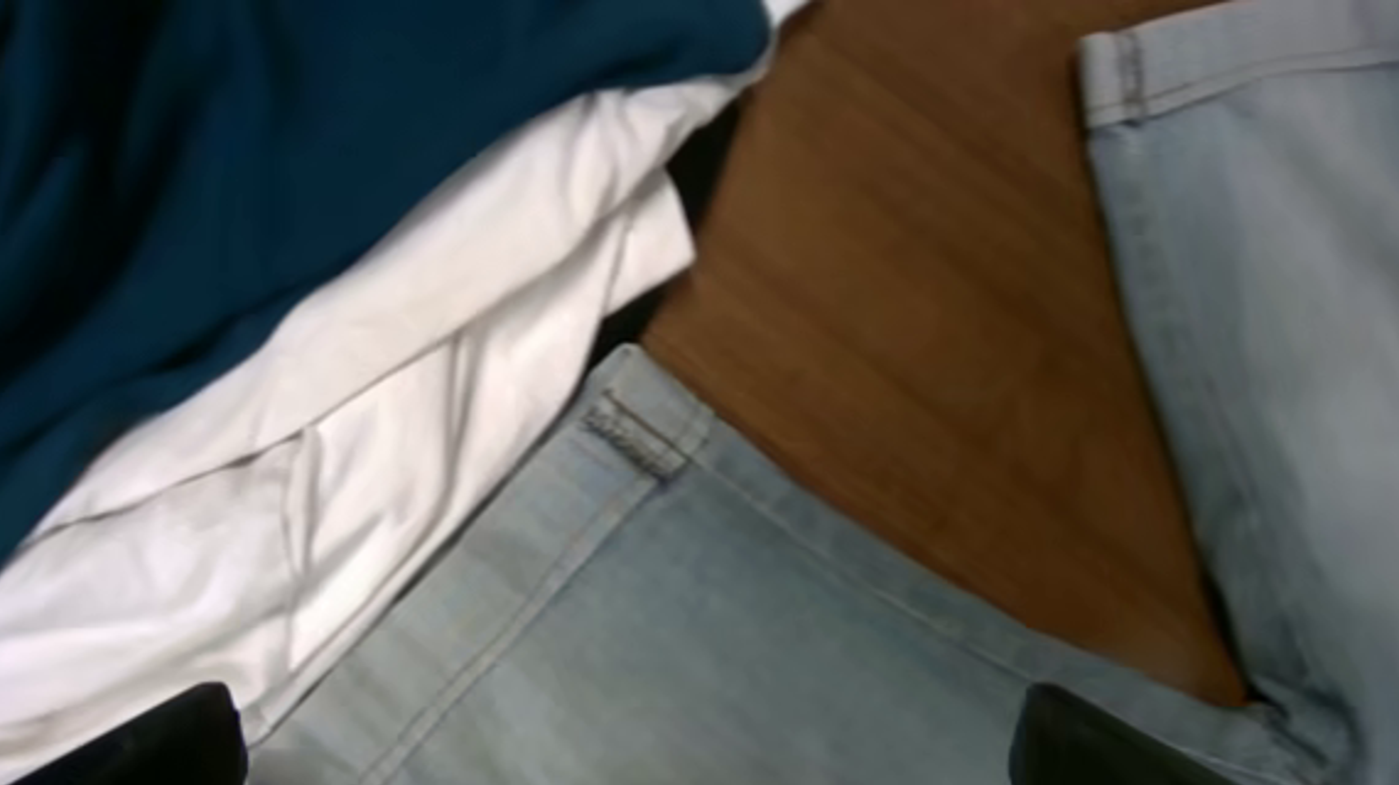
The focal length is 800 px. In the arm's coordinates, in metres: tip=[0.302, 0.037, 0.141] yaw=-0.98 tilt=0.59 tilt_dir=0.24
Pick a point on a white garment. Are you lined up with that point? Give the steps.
White garment: pixel (236, 538)
Where the gripper would land: (516, 599)
Offset right in the image ≈ -0.074 m
Offset up in the image ≈ 0.019 m
Image right, in the arm's axes = (cos(yaw), sin(yaw)) = (cos(-0.98), sin(-0.98)) = (0.557, -0.830)
Image up, in the arm's axes = (-sin(yaw), cos(yaw)) = (0.830, 0.557)
Move = offset right * image right + offset up * image up = -0.074 * (0.557, -0.830) + 0.019 * (0.830, 0.557) = (-0.025, 0.072) m
New position = tip + move = (0.302, 0.037) + (-0.025, 0.072) = (0.277, 0.109) m
Distance to move = sqrt((-0.025)^2 + 0.072^2) = 0.076 m
Lined up (within 0.02 m)? 0.076 >= 0.02, so no
